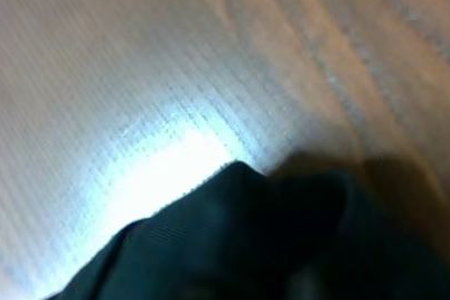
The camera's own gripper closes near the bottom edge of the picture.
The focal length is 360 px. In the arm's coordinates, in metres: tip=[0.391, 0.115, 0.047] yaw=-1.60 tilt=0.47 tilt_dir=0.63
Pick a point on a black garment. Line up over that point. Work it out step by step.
Black garment: at (186, 261)
Where the gripper would land: (296, 234)
Offset right in the picture ≈ -0.026 m
Offset up in the picture ≈ 0.001 m
Picture right, in the arm's axes = (cos(yaw), sin(yaw)) = (cos(-1.60), sin(-1.60)) = (-0.029, -1.000)
Picture up, in the arm's axes = (-sin(yaw), cos(yaw)) = (1.000, -0.029)
Move = offset right × picture right + offset up × picture up = -0.026 × (-0.029, -1.000) + 0.001 × (1.000, -0.029) = (0.002, 0.026) m
Goal = tip + move = (0.391, 0.115) + (0.002, 0.026) = (0.393, 0.141) m
Length of the move = √(0.002² + 0.026²) = 0.026 m
Lined up to begin with (within 0.02 m)? 0.026 ≥ 0.02, so no
